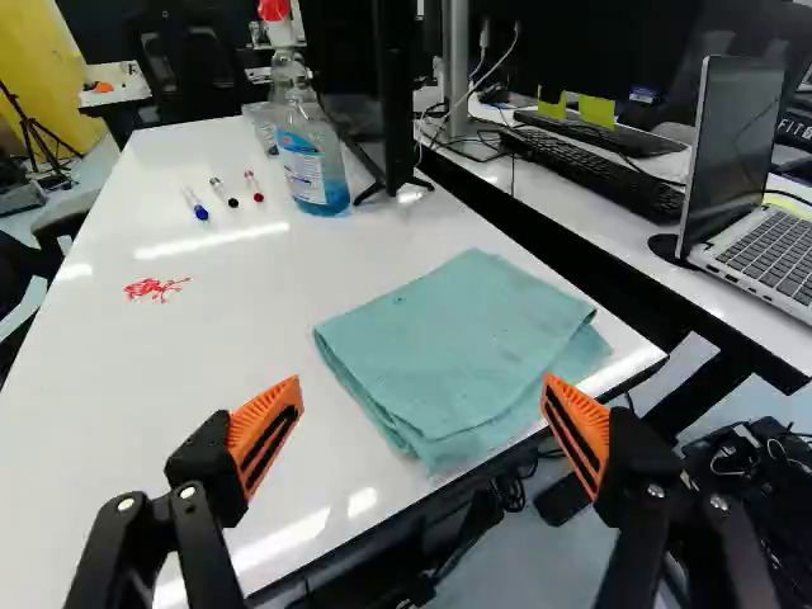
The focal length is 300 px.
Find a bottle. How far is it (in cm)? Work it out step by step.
Location: (308, 142)
Opposite edges: (279, 153), (339, 141)
Size in the image = √((339 - 279)² + (153 - 141)²) = 61 px
True size ≈ 9.5 cm
Distance from the camera = focal length × true size / size in the image = 300 × 9.5 / 61 = 46.7 cm
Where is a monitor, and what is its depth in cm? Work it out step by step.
Location: (740, 88)
Opposite edges: (720, 231), (745, 59)
Size in the image = √((745 - 720)² + (231 - 59)²) = 174 px
True size ≈ 21.1 cm
Distance from the camera = focal length × true size / size in the image = 300 × 21.1 / 174 = 36.4 cm
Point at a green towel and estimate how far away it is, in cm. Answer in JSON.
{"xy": [444, 358], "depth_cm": 27.6}
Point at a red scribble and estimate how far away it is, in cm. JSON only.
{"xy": [147, 286], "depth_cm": 37.5}
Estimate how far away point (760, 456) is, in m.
0.768
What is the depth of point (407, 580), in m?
0.708
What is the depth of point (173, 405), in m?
0.260
